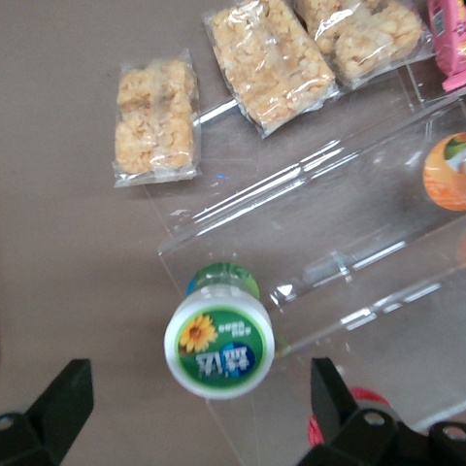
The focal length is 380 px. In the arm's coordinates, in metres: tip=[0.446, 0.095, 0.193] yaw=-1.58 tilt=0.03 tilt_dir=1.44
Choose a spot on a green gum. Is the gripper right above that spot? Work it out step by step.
Green gum: at (219, 343)
Where the gripper would land: (210, 335)
Error right in the picture ≈ 0.004 m
Error up in the picture ≈ -0.004 m
Picture right, in the arm's axes = (cos(yaw), sin(yaw)) = (cos(-1.58), sin(-1.58)) = (-0.009, -1.000)
Picture up, in the arm's axes = (-sin(yaw), cos(yaw)) = (1.000, -0.009)
Move = error right · picture right + error up · picture up = 0.004 · (-0.009, -1.000) + (-0.004) · (1.000, -0.009) = (-0.004, -0.004) m
Target = tip + move = (0.446, 0.095) + (-0.004, -0.004) = (0.442, 0.091) m
Length of the move = √((-0.004)² + (-0.004)²) = 0.006 m
Lined up (within 0.02 m)? 0.006 < 0.02, so yes
